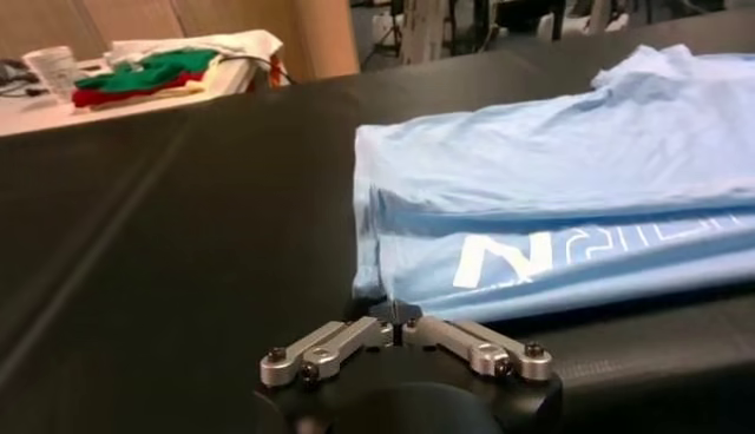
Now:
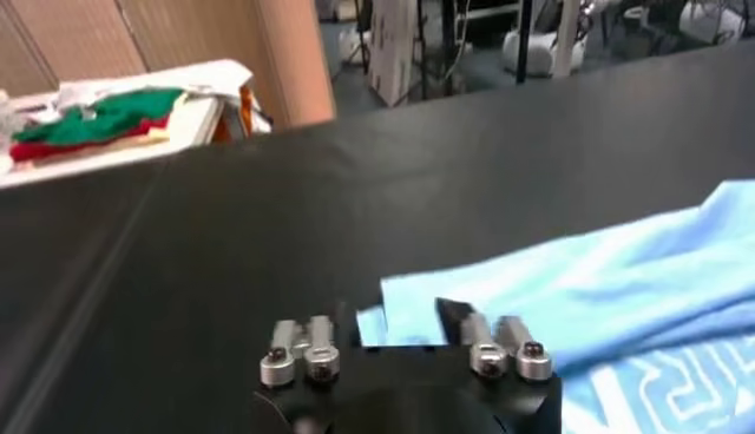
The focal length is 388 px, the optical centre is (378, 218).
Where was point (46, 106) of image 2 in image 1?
[100, 66]
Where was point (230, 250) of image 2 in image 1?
[250, 168]
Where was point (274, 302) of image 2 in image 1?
[282, 203]
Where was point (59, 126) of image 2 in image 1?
[112, 76]
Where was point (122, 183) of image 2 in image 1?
[162, 122]
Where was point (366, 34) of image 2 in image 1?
[399, 17]
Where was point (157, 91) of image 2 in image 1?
[195, 50]
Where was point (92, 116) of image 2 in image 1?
[139, 69]
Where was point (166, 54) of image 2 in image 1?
[205, 28]
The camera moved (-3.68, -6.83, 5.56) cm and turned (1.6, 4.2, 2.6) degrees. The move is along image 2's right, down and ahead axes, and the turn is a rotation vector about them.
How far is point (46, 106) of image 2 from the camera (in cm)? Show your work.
Match in image 1: (100, 66)
Lens distortion: small
Without the rotation = (100, 66) rotated by (-1.6, -4.2, -2.6) degrees = (51, 84)
Disparity in y = 84 - 106 = -22 px
Pixels from centre = 84 - 218 = -134 px
Depth = (focal length * move down - pixels from centre * move ahead) / disparity = (388 * (-6.83) - (-134) * 5.56) / (-22) = (-2650.04 - (-745.04)) / (-22) = -1905 / (-22) = 86.6 cm
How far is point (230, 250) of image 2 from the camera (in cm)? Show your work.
Match in image 1: (250, 168)
Lens distortion: small
Without the rotation = (250, 168) rotated by (-1.6, -4.2, -2.6) degrees = (216, 184)
Disparity in y = 184 - 250 = -66 px
Pixels from centre = 184 - 218 = -34 px
Depth = (focal length * move down - pixels from centre * move ahead) / disparity = (388 * (-6.83) - (-34) * 5.56) / (-66) = (-2650.04 - (-189.04)) / (-66) = -2461 / (-66) = 37.3 cm
